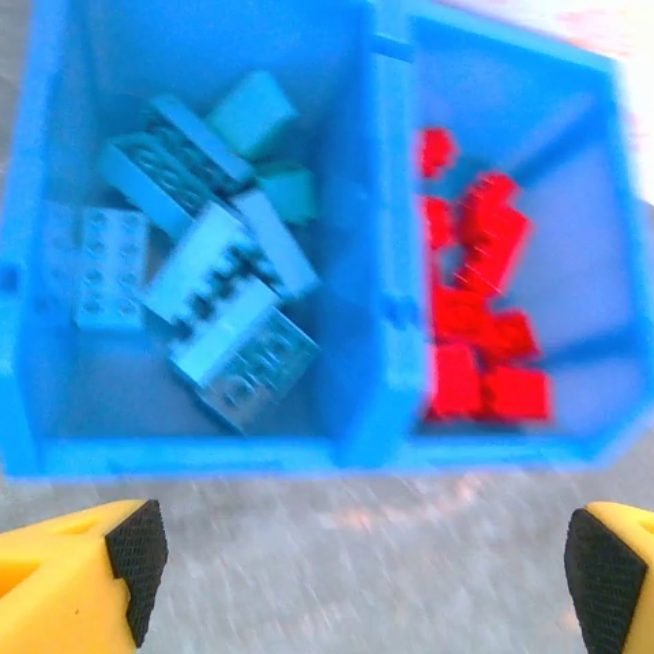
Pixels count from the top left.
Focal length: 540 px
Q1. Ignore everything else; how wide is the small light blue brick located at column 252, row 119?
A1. Just about 4 centimetres.

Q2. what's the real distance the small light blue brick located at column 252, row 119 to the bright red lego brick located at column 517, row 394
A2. About 23 centimetres, straight-line.

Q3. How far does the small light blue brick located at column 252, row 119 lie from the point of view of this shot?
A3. 31 centimetres or so.

